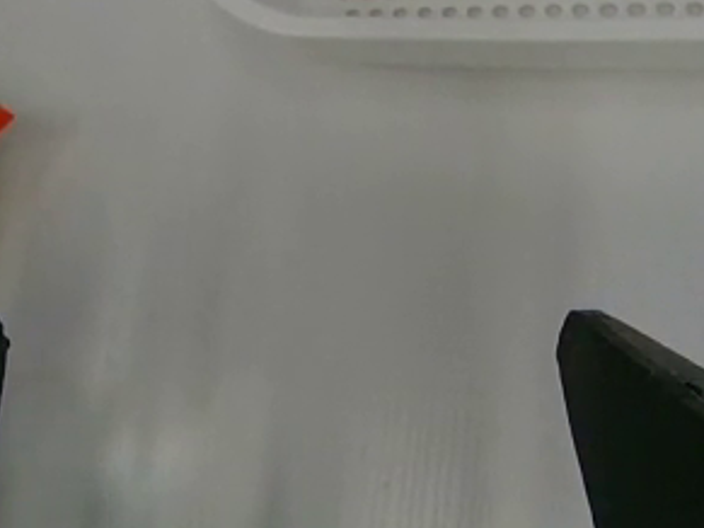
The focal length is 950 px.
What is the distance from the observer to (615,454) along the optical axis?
13.0 centimetres

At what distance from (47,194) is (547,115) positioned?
10.05 inches

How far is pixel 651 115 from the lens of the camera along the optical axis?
0.41 m

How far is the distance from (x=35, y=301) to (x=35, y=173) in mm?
69

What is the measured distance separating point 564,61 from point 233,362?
196mm

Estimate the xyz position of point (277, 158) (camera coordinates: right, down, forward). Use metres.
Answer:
(-0.036, -0.051, 0.451)

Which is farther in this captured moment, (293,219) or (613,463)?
(293,219)

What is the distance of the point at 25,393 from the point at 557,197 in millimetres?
270

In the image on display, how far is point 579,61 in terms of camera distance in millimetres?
386

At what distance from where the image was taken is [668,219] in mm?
396

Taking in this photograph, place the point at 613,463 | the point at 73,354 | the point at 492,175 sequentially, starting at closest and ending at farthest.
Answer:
the point at 613,463 → the point at 492,175 → the point at 73,354

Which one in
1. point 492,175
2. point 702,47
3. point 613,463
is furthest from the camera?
point 492,175

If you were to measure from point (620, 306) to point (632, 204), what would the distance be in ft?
0.14

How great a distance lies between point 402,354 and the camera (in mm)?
414

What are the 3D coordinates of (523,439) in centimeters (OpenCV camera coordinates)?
(6.9, 7.0, 39.3)

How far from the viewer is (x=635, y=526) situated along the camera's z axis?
0.12m

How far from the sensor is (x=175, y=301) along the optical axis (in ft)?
1.48

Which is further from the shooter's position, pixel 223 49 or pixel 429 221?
pixel 223 49

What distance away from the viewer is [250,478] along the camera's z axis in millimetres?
422

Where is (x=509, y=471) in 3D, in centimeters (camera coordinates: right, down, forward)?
(6.3, 8.3, 39.2)

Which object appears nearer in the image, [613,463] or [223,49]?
[613,463]

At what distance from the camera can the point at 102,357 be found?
455 millimetres

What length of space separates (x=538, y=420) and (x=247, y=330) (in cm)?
13.5
